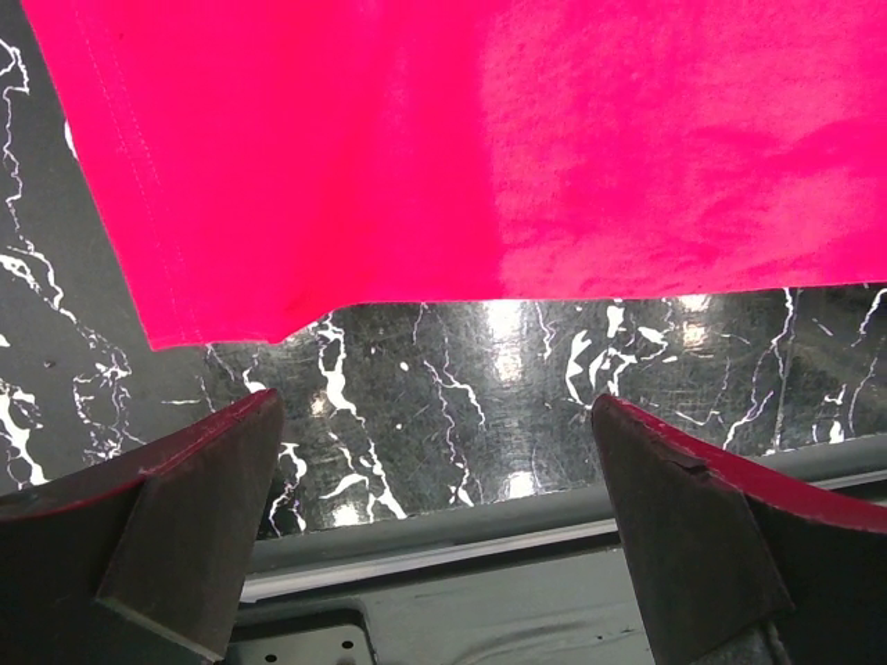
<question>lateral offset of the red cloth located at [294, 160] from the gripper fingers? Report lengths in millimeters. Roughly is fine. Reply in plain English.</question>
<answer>It comes to 53 millimetres left.</answer>
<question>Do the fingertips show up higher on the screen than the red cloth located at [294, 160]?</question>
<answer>No.</answer>
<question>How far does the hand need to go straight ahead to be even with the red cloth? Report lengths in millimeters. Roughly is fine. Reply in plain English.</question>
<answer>92 millimetres in the pointing direction.</answer>
